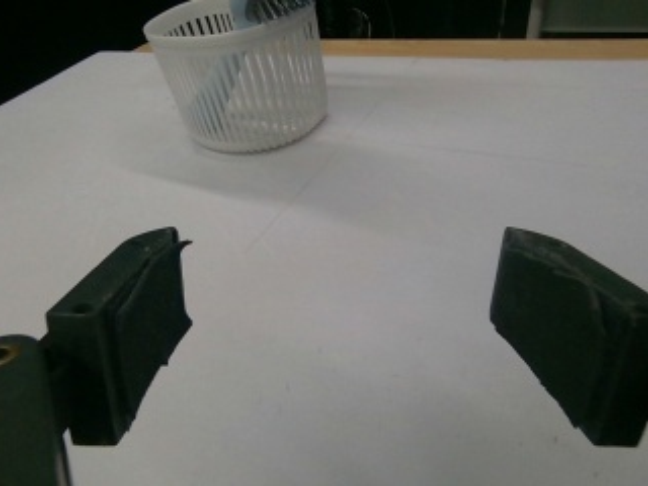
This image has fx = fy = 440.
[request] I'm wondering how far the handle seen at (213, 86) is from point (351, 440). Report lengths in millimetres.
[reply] Approximately 245 millimetres
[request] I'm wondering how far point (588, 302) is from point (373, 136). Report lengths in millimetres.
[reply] Approximately 274 millimetres
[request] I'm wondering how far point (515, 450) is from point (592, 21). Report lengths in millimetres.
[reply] Approximately 1652 millimetres
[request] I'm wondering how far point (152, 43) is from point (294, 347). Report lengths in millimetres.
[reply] Approximately 243 millimetres
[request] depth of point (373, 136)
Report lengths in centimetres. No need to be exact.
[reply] Approximately 33 centimetres
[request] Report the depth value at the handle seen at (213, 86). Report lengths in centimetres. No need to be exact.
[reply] Approximately 30 centimetres
